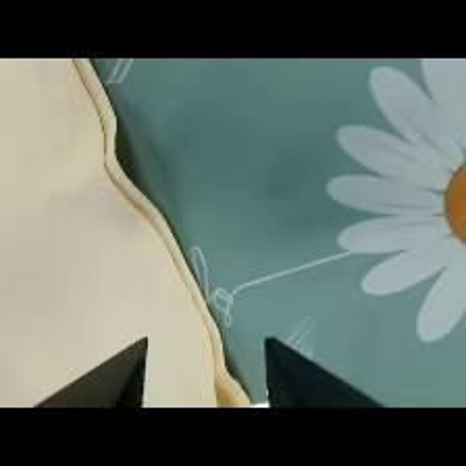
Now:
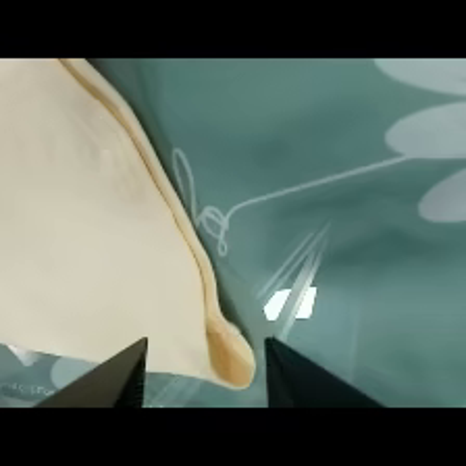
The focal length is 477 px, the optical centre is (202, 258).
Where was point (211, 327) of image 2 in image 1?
[218, 384]
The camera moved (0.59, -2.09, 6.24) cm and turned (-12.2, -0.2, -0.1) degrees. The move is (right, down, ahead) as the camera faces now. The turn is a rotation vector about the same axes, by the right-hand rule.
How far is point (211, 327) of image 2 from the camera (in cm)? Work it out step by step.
Match in image 1: (218, 384)
Lens distortion: small
Corrected for the turn = (218, 384) rotated by (12.2, 0.2, 0.1) degrees = (219, 280)
Parallax in y = 280 - 327 = -47 px
Pixels from centre = 280 - 258 = 22 px
Depth = (focal length × move down - pixels from centre × move ahead) / parallax = (477 × (-2.09) - 22 × 6.24) / (-47) = (-996.93 - 137.28) / (-47) = -1134.21 / (-47) = 24.1 cm
